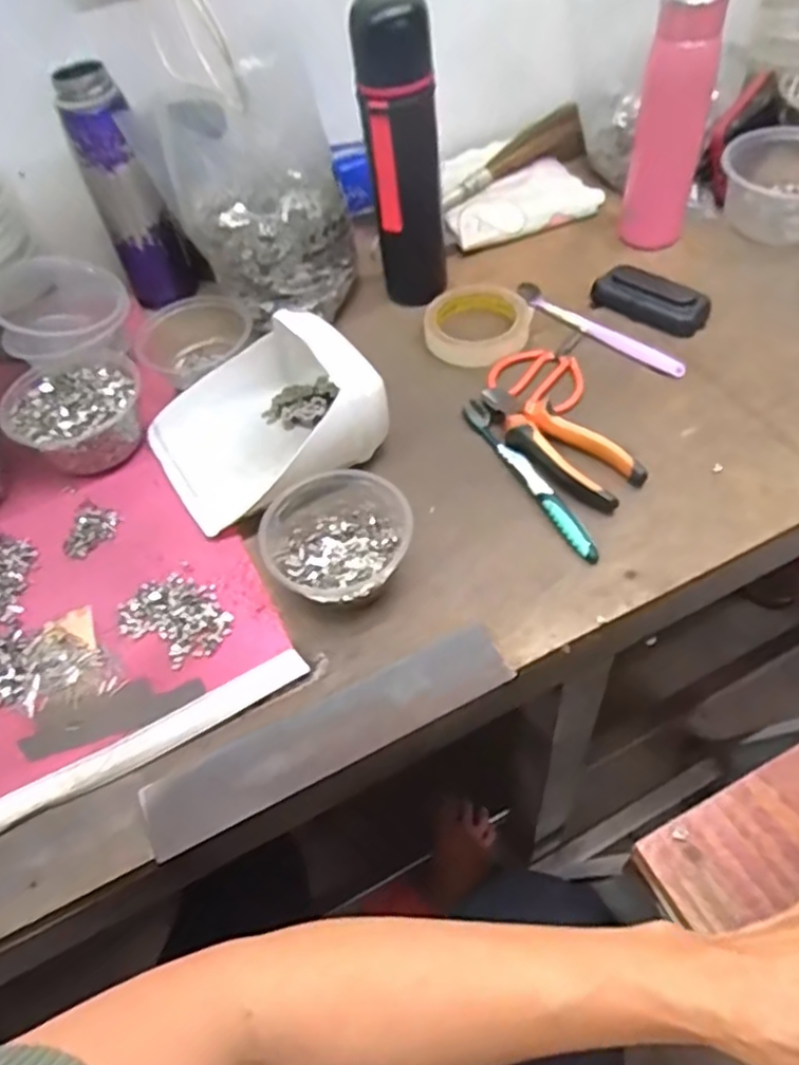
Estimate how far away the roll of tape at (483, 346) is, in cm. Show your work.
Opposite edges: (423, 325), (531, 325)
Actual span parallel to the image plane ≈ 10.3 cm
Apparent span = 531 − 423 = 108 px
Focal length ≈ 720 px
Distance = focal length × actual span ÷ apparent span = 720 × 10.3 ÷ 108 = 68.7 cm
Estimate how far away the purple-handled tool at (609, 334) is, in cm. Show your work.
Opposite edges: (518, 289), (684, 376)
Actual span parallel to the image plane ≈ 17.5 cm
Apparent span = √((684 − 518)² + (376 − 289)²) = 187 px
Distance = focal length × actual span ÷ apparent span = 720 × 17.5 ÷ 187 = 67.4 cm
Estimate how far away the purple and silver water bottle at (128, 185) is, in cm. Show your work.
Opposite edges: (64, 65), (181, 299)
Actual span parallel to the image plane ≈ 26.1 cm
Apparent span = √((181 − 64)² + (299 − 65)²) = 262 px
Distance = focal length × actual span ÷ apparent span = 720 × 26.1 ÷ 262 = 71.7 cm
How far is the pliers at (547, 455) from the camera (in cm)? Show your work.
Opposite edges: (494, 388), (636, 486)
Actual span parallel to the image plane ≈ 14.0 cm
Apparent span = √((636 − 494)² + (486 − 388)²) = 173 px
Distance = focal length × actual span ÷ apparent span = 720 × 14.0 ÷ 173 = 58.3 cm
